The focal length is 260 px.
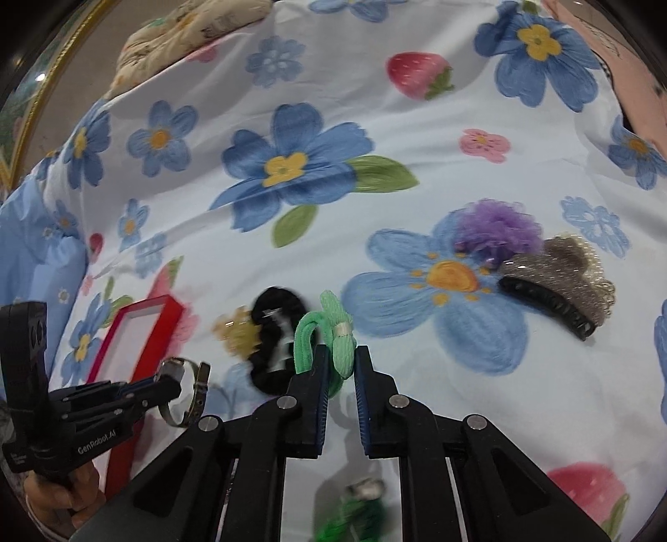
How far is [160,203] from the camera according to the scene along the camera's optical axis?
0.440m

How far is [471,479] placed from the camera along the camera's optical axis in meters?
0.046

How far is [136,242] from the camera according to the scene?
0.445 meters

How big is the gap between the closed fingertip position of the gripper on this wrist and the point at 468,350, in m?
0.083

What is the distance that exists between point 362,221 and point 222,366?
0.660 ft

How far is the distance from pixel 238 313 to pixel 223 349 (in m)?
0.043

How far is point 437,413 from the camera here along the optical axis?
0.133 m

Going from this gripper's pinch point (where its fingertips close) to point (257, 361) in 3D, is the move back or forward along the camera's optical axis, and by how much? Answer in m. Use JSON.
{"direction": "forward", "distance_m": 0.057}

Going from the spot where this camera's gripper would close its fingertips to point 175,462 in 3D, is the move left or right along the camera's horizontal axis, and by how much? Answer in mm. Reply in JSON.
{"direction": "left", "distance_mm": 44}

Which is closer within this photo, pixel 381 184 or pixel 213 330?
pixel 213 330

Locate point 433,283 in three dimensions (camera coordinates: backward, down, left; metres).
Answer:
(-0.192, -0.002, -0.074)

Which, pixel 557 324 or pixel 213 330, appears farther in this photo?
pixel 213 330

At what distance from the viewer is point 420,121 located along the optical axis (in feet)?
1.076

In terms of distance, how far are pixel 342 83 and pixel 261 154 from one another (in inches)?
7.55

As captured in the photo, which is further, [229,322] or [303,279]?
[303,279]

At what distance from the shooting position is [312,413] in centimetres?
7.3

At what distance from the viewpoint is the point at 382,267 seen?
0.222m

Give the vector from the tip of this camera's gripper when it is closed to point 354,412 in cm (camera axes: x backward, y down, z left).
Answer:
(-2.2, 4.4, -0.9)

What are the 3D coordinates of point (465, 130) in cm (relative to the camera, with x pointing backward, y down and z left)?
(-29.8, -23.4, -19.0)

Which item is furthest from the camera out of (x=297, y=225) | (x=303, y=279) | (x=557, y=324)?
(x=297, y=225)

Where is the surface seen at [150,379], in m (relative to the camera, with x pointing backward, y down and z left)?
(-0.159, 0.076, 0.155)

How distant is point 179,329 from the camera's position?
0.264 m

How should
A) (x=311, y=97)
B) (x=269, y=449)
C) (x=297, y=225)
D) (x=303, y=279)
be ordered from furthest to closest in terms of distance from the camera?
1. (x=311, y=97)
2. (x=297, y=225)
3. (x=303, y=279)
4. (x=269, y=449)

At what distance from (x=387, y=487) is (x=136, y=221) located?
664 millimetres

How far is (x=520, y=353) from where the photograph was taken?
13.0cm

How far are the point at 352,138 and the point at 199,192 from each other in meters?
0.306

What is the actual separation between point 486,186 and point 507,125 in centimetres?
16.1
